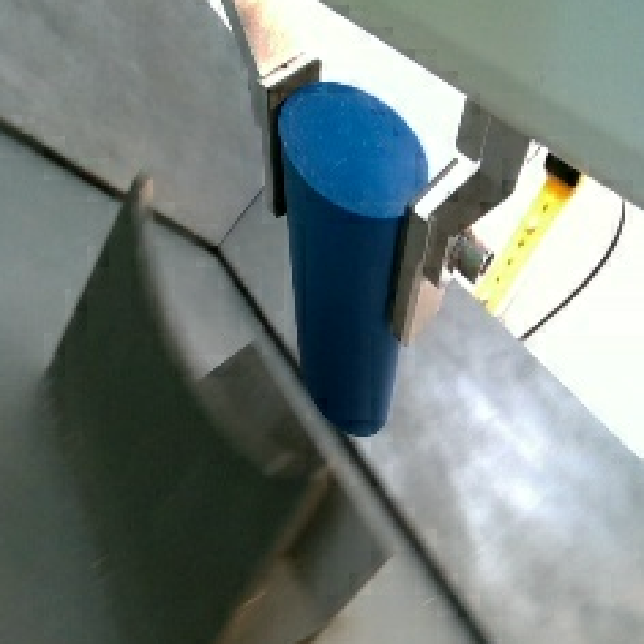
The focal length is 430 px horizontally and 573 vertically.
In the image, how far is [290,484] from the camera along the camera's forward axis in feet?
0.341

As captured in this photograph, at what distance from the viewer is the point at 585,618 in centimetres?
28.1

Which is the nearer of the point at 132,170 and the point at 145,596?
the point at 145,596

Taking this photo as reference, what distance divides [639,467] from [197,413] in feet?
1.239

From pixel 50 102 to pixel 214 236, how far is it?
6.89 inches

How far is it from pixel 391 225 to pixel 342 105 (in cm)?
4.0

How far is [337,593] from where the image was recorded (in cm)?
18.2

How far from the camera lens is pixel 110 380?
15.4 cm

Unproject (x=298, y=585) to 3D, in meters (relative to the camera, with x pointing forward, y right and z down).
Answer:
(0.183, -0.010, 0.086)

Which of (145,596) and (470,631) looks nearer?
(145,596)

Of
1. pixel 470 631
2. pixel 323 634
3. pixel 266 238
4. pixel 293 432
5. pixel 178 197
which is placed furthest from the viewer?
pixel 266 238

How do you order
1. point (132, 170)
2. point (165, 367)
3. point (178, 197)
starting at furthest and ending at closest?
1. point (178, 197)
2. point (132, 170)
3. point (165, 367)

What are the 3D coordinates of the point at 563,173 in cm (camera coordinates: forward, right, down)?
(47.8, 27.0, -12.5)

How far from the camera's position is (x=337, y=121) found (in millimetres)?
128

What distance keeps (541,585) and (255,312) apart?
29.6cm

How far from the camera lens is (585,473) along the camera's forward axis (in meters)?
0.340

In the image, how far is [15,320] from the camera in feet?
0.608

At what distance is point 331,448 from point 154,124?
282mm

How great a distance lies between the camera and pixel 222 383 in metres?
0.240

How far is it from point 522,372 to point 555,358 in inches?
5.08

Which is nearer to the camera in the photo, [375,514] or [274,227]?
[375,514]

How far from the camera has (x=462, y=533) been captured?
0.308 m

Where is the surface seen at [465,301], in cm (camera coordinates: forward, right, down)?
(44.3, 14.8, -1.6)
